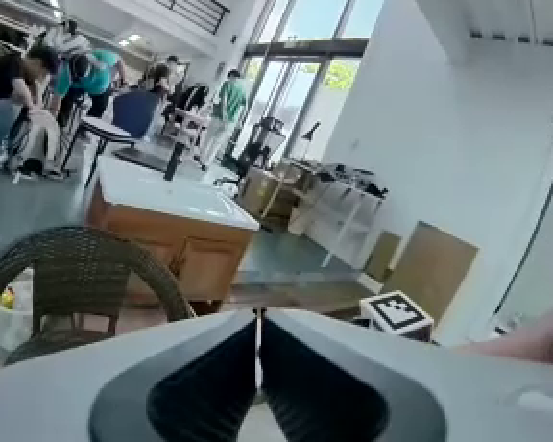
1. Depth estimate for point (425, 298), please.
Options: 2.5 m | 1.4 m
2.5 m
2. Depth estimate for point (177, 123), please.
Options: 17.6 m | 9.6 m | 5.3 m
5.3 m
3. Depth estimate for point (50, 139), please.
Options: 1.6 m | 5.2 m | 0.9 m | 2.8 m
1.6 m
